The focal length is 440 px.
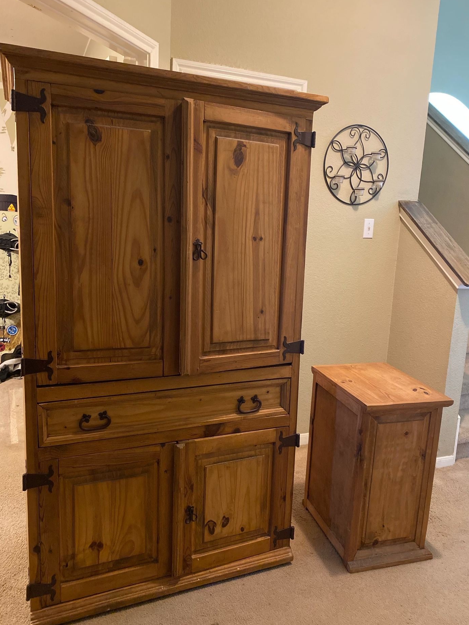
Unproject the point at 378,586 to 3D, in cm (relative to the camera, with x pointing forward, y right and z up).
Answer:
(169, 56, -107)

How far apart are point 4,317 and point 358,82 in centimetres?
338

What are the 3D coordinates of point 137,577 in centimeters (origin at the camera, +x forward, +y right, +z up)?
(157, -35, -96)

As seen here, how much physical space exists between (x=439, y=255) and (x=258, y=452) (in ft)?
5.07

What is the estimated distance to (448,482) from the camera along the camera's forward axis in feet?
7.91

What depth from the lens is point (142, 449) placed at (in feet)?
4.93

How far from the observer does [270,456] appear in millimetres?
1690

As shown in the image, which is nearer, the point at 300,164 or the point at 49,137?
the point at 49,137

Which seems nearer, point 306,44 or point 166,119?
point 166,119

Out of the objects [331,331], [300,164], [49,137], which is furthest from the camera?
[331,331]

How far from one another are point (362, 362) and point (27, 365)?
209 cm

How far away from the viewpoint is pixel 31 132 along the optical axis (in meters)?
1.23

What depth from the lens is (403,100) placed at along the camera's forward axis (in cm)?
258

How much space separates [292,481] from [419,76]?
2400 millimetres

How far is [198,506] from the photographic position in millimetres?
1601

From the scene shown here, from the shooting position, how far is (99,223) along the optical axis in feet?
4.42

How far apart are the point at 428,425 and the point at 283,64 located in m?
1.93

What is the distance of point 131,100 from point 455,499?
238cm

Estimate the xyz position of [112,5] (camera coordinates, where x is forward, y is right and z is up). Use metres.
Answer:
(1.81, -0.50, 1.27)

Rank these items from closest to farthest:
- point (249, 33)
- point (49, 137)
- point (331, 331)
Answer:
point (49, 137), point (249, 33), point (331, 331)

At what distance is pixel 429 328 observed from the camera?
2.50m

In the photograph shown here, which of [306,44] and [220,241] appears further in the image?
[306,44]

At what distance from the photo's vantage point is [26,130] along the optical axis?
1.23m
